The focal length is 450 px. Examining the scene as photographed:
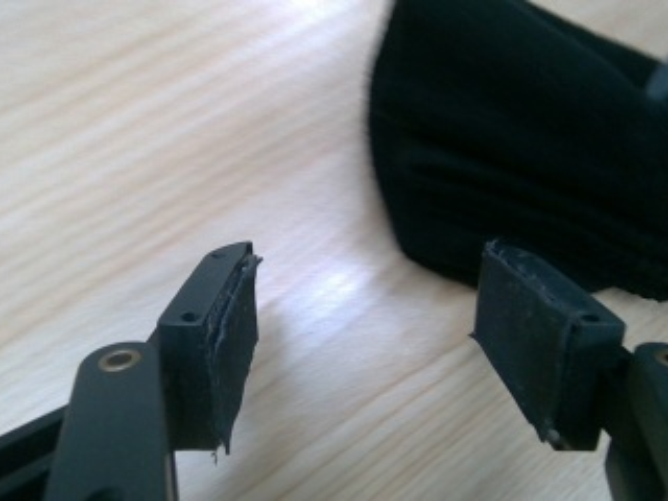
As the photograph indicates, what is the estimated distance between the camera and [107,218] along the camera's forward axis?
0.13 metres

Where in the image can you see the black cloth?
(525, 157)

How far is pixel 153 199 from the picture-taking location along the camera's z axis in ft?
0.44

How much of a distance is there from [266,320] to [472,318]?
55 mm

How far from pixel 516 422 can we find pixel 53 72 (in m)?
0.18

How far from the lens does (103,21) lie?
163 mm

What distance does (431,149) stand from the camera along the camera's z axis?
10.8cm

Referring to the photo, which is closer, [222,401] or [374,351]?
[222,401]

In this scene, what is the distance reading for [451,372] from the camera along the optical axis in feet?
0.38

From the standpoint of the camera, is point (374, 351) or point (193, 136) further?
point (193, 136)

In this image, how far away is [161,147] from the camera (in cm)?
14.1

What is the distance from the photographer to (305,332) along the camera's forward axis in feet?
0.39

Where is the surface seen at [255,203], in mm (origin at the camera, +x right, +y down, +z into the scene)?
(-23, -14, 134)

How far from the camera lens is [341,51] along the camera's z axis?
0.525 ft

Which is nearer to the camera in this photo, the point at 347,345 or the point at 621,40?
the point at 347,345

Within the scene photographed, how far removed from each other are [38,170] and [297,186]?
8.1 centimetres

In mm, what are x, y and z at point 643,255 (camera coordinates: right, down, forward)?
(68, 1, 101)

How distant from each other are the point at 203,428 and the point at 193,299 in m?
0.02
